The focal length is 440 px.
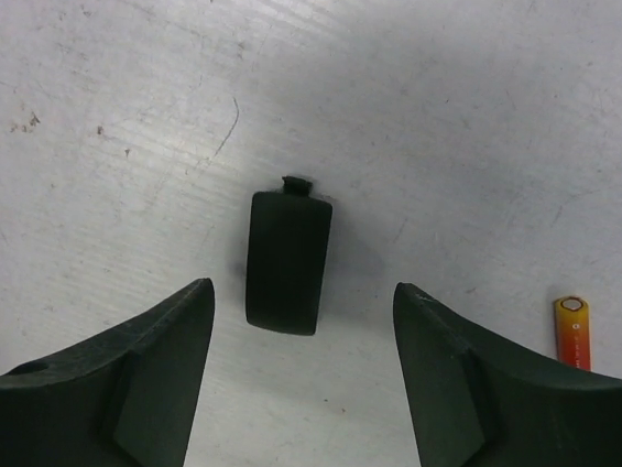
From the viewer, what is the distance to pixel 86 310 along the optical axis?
177 millimetres

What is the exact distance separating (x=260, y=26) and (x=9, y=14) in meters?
0.080

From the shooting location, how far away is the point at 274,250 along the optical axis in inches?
5.77

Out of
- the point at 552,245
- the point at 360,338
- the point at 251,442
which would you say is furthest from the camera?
the point at 251,442

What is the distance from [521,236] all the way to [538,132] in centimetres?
3.6

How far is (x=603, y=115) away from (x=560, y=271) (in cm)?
5.4

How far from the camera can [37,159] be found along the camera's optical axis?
6.01 inches

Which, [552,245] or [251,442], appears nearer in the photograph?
[552,245]

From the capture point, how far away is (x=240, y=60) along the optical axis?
13.5 centimetres

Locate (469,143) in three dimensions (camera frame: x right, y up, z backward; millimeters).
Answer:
(51, 29, -139)

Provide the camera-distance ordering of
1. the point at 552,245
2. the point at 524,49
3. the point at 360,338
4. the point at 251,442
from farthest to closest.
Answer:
the point at 251,442 → the point at 360,338 → the point at 552,245 → the point at 524,49

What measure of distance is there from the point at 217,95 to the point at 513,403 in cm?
12.0

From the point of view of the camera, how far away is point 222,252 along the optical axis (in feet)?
0.530

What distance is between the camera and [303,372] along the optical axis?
0.592ft

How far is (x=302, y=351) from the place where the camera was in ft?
0.578

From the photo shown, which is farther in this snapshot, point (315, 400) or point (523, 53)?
point (315, 400)

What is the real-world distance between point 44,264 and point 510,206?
176 millimetres

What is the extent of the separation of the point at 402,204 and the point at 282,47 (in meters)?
0.064

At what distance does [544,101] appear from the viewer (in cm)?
13.3

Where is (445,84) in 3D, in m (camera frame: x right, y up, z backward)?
(0.041, 0.046, -0.133)

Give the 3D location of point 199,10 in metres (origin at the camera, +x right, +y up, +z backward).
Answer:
(-0.034, 0.067, -0.130)

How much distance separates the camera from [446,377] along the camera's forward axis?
0.093 m

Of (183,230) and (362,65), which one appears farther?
(183,230)
